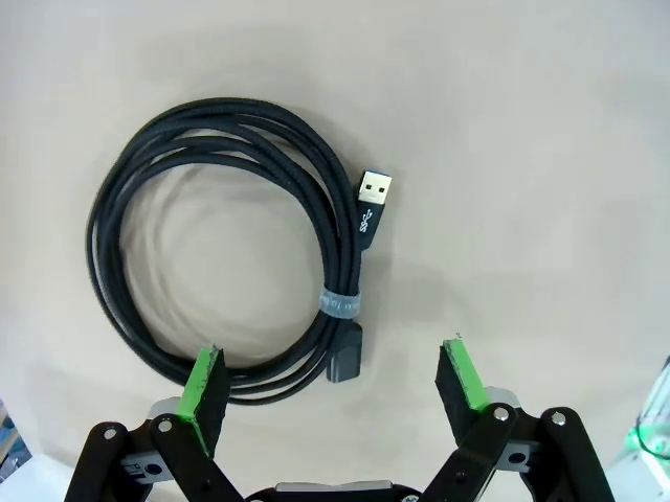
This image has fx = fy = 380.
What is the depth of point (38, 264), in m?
0.208
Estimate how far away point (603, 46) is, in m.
0.124
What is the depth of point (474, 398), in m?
0.103
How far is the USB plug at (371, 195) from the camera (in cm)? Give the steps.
Actual span: about 2.9 cm
Opposite edges: (360, 237), (378, 173)
Span in pixels = sqrt((378 - 360)^2 + (237 - 173)^2) = 66 px
Distance from the camera = focal length * actual span / span in pixels = 380 * 2.9 / 66 = 16.7 cm
